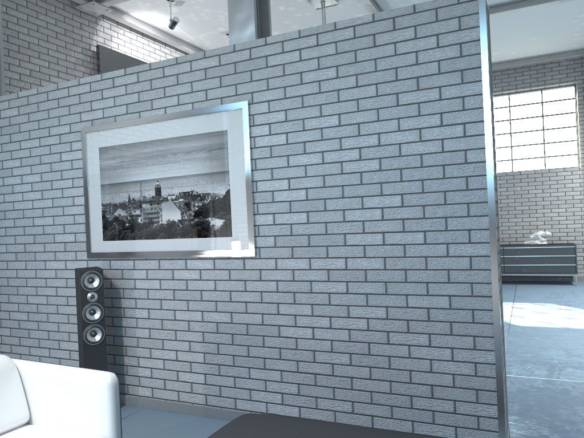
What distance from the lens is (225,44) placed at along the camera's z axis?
25.0ft

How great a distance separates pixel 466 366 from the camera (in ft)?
9.02

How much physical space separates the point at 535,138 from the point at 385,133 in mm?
7594

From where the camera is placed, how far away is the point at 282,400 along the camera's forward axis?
3.23 meters

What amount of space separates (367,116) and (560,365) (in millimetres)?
2883

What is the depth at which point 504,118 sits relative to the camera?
954 centimetres

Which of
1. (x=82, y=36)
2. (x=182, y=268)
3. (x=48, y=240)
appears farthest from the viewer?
(x=82, y=36)

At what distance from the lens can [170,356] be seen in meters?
3.61

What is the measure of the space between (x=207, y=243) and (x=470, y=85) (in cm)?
190

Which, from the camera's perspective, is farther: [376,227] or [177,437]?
[177,437]

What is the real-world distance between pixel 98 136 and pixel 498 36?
651 cm

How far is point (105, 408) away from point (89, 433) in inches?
6.9

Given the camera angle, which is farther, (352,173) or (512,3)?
(512,3)

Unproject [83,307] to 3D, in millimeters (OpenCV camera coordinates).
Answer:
(-1445, 615, 3506)

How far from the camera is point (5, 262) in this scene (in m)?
4.35

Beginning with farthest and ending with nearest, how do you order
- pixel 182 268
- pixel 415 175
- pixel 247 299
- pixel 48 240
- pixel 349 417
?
pixel 48 240, pixel 182 268, pixel 247 299, pixel 349 417, pixel 415 175

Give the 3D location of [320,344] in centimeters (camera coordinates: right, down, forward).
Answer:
(17, 77, 311)

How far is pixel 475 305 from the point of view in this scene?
2722mm

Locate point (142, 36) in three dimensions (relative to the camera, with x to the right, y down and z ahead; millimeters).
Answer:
(-2037, -2480, 6883)

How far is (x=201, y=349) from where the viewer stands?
138 inches

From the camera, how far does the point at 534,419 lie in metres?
3.19

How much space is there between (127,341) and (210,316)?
789mm

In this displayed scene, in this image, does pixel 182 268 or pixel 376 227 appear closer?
pixel 376 227
